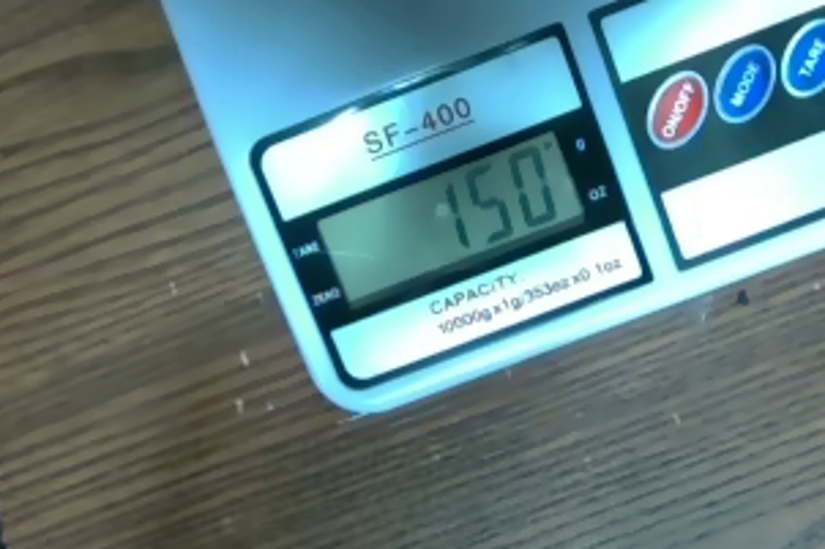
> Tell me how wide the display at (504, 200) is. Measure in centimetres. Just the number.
1.8
